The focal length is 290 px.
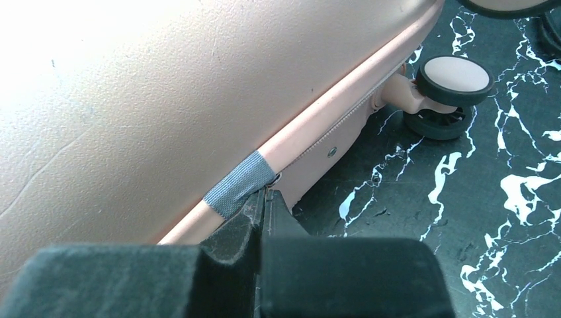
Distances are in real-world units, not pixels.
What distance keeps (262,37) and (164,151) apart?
0.06 m

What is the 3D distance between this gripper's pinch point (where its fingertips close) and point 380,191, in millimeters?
134

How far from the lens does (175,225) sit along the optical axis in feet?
0.39

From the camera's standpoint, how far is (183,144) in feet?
0.36

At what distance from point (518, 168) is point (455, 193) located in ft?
0.17

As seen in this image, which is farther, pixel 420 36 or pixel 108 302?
pixel 420 36

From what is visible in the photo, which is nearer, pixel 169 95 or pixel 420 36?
pixel 169 95

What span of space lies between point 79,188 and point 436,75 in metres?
0.24

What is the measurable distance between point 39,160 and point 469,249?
25.3 centimetres

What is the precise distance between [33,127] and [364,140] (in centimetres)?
24.2

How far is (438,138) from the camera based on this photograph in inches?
9.81

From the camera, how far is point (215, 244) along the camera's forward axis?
0.08 meters

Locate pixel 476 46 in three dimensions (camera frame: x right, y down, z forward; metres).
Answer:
(0.199, -0.118, 0.288)

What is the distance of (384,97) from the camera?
249 mm

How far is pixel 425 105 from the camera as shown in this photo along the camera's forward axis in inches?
9.17

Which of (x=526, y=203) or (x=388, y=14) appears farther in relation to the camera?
(x=526, y=203)

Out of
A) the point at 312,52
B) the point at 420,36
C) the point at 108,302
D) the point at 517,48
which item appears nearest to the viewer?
the point at 108,302

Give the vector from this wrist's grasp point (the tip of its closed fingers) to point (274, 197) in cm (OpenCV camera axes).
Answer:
(0.5, -0.2, -2.0)

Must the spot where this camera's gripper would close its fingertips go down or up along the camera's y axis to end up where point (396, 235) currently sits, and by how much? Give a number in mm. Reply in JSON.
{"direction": "down", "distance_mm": 41}

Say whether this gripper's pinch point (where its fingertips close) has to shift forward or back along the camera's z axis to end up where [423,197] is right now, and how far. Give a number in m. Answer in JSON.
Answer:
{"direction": "forward", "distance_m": 0.085}

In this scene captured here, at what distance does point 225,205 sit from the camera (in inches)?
5.13

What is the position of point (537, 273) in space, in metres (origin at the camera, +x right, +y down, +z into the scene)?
(0.174, 0.076, 0.193)

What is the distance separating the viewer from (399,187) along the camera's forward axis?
0.797 feet

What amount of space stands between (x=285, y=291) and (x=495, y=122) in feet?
0.95

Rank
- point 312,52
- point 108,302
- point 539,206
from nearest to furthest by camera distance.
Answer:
1. point 108,302
2. point 312,52
3. point 539,206

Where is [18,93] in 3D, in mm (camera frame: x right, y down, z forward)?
(-77, -20, 84)

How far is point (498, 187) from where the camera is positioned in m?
0.22
